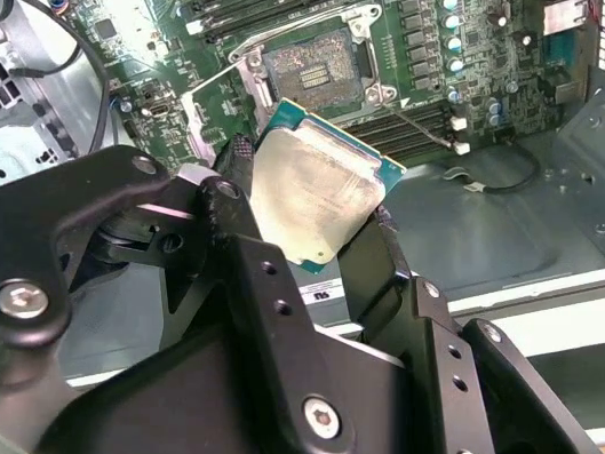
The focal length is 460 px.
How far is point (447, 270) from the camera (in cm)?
25.8
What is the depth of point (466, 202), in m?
0.305
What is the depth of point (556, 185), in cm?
28.2
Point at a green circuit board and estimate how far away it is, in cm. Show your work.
Position in the image: (165, 15)
Opposite edges: (104, 59), (564, 59)
Size in the image = 564 - 104 = 460 px
Physical size ≈ 30.5 cm
Depth = focal length · physical size / size in the image = 460 · 30.5 / 460 = 30.5 cm
